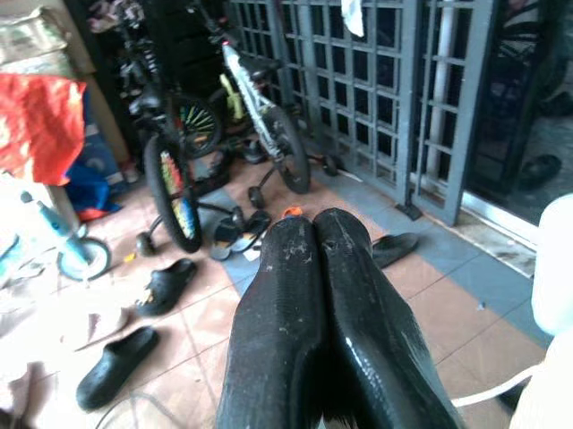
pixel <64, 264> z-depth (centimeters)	124
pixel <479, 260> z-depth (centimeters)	110
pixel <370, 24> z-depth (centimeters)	115
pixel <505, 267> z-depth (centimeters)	106
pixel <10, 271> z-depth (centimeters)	119
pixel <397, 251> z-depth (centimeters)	114
